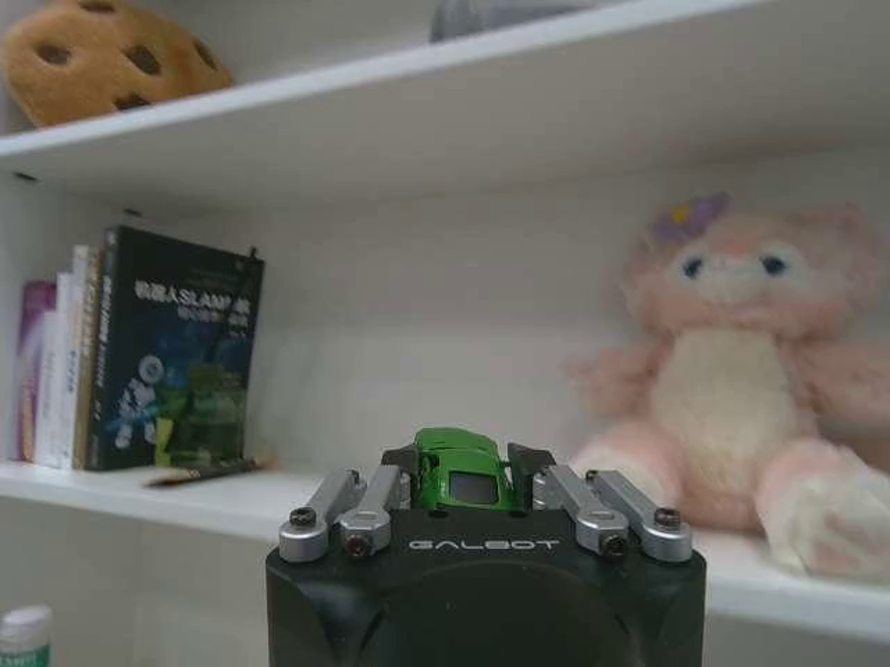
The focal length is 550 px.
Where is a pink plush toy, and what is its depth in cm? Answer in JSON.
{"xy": [743, 298], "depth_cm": 40.6}
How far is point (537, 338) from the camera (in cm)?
57.4
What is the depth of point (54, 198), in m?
0.66
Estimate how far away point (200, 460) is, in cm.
56.9
